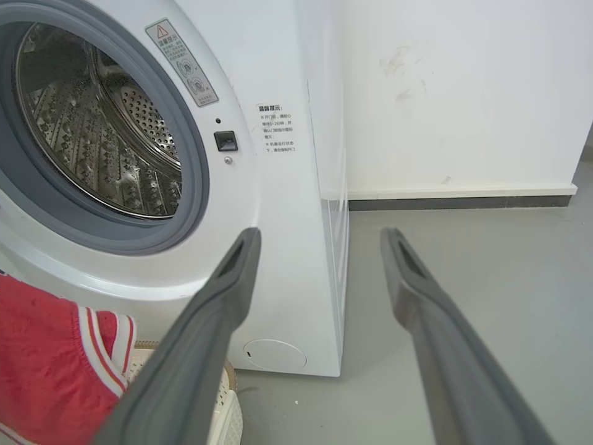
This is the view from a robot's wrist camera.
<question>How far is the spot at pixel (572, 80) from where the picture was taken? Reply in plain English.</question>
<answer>27.2 in.</answer>
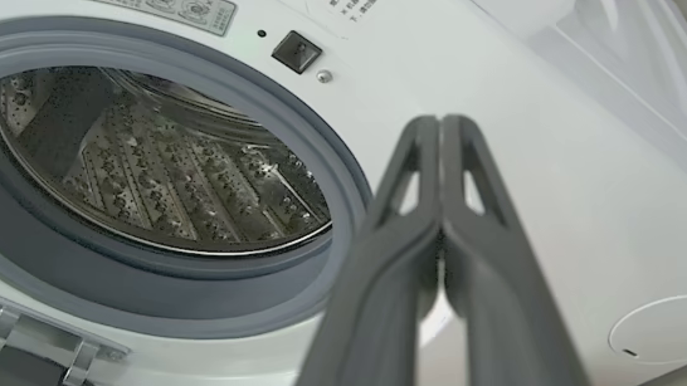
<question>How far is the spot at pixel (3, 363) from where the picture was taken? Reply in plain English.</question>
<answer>23.7 in.</answer>
